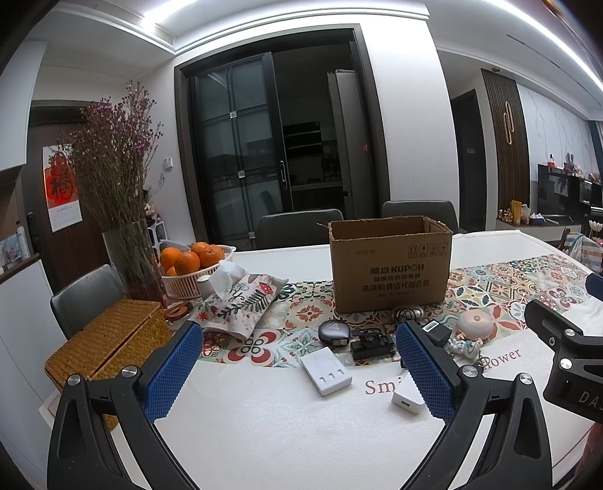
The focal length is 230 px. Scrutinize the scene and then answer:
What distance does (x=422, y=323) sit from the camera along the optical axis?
36.1 cm

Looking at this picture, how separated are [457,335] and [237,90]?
6.560 feet

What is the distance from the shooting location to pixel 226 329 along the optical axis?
374mm

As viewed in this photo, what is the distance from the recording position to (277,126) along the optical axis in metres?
1.575

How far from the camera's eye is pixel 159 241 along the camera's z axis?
5.708 feet

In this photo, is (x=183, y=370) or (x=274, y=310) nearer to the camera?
(x=183, y=370)

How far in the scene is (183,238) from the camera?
1838 mm

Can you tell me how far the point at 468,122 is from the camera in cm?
238.4

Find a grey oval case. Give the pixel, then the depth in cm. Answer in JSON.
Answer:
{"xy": [334, 332], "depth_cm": 35.0}

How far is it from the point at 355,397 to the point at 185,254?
19.99 inches

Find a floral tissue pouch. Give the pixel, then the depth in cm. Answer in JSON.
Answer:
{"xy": [241, 305], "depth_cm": 40.8}

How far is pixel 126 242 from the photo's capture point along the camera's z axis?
405 millimetres

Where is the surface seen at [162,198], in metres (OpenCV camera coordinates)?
(-1.205, -0.418, 1.745)

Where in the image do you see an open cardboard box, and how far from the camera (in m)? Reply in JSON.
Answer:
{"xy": [391, 265], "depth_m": 0.385}

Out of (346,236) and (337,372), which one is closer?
(337,372)

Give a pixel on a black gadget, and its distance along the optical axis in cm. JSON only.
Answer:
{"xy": [370, 345], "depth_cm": 31.0}

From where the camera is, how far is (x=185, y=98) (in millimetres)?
1509

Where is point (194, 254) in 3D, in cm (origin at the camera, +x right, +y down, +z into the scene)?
(-27.9, 2.3, 56.8)

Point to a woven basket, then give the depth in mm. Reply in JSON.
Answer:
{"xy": [108, 343], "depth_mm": 247}

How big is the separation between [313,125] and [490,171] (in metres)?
2.623

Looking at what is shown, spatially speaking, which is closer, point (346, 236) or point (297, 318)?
point (297, 318)

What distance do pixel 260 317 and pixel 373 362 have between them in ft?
0.731
